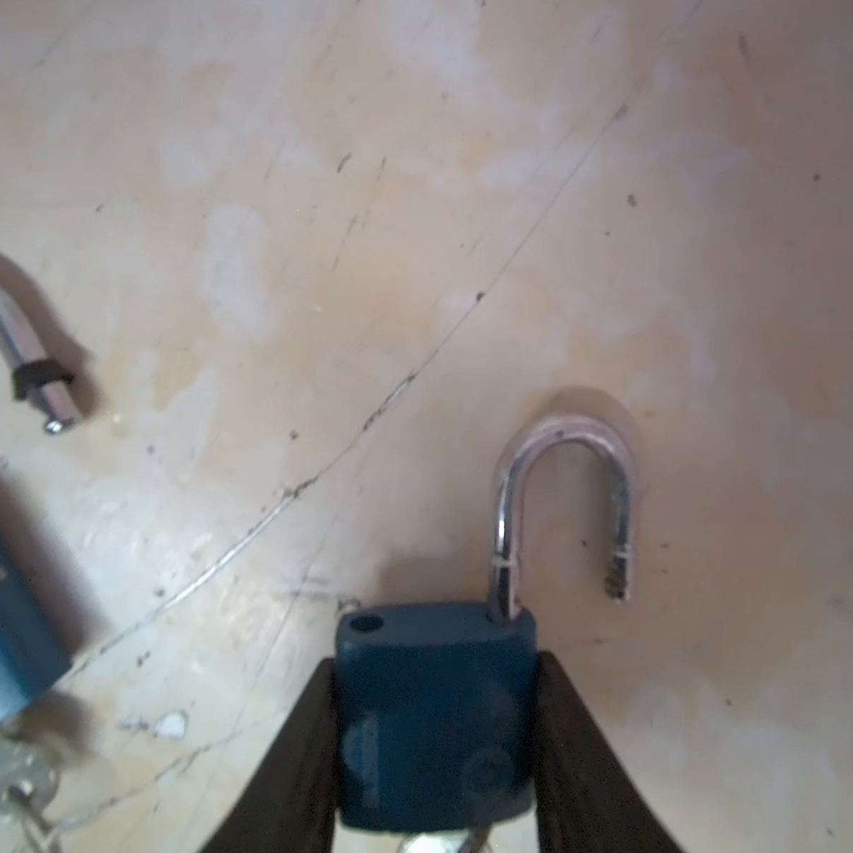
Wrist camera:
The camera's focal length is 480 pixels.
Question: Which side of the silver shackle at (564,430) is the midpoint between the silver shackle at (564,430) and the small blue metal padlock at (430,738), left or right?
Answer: Left

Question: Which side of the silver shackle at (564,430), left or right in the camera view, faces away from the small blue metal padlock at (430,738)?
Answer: Right

